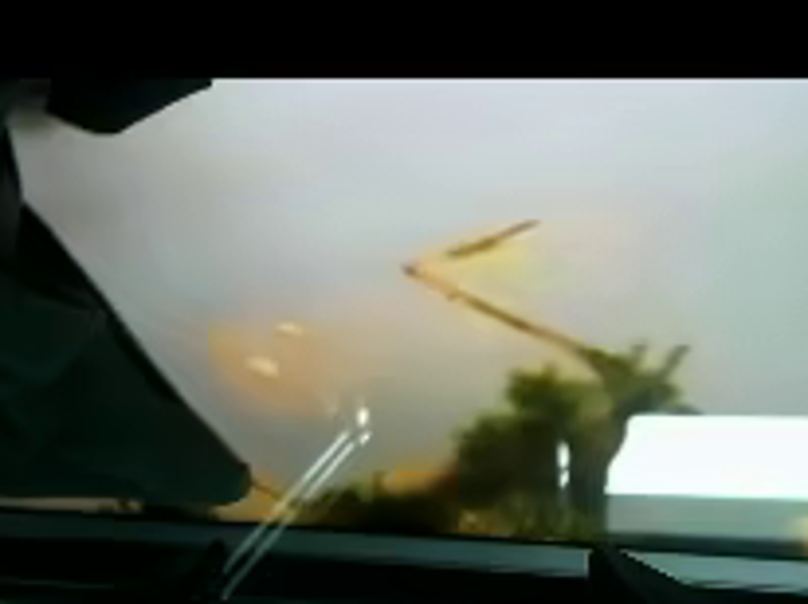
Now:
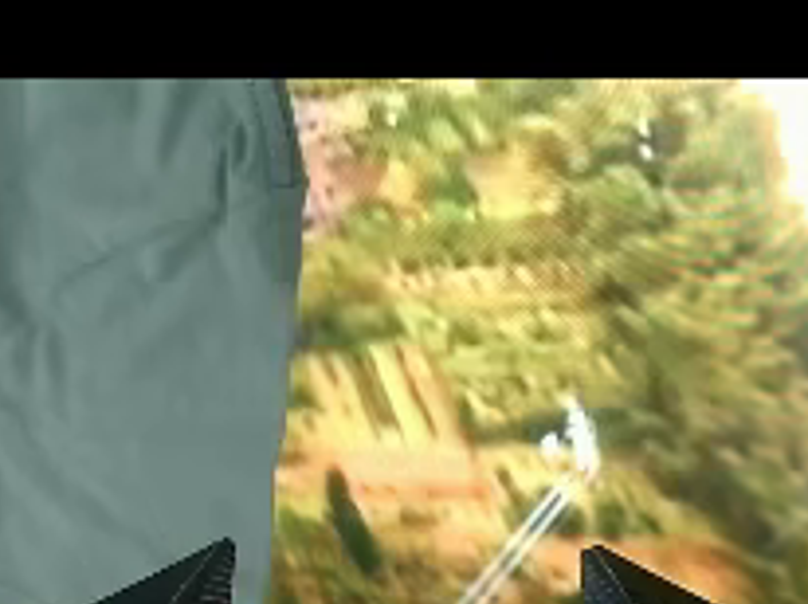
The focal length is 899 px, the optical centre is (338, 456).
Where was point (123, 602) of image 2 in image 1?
on the gripper
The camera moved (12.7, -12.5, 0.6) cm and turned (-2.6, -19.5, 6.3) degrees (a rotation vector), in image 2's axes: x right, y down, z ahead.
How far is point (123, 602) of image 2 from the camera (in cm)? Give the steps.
In image 1: it moves with the camera, so can't triangulate
Depth by eye ≈ 14.2 cm
